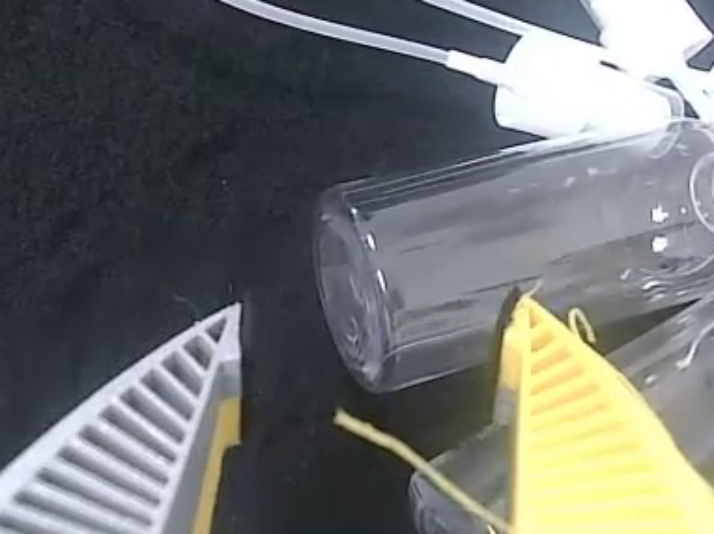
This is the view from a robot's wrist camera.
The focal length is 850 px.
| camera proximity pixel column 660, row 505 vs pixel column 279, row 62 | Pixel column 660, row 505 |
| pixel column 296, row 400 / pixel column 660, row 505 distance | 0.099 m |
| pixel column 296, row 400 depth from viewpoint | 0.184 m |
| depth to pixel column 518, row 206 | 0.171 m |
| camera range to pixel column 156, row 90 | 0.198 m |
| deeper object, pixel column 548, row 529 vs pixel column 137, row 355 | Pixel column 137, row 355 |
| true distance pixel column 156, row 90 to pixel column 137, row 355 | 0.063 m |
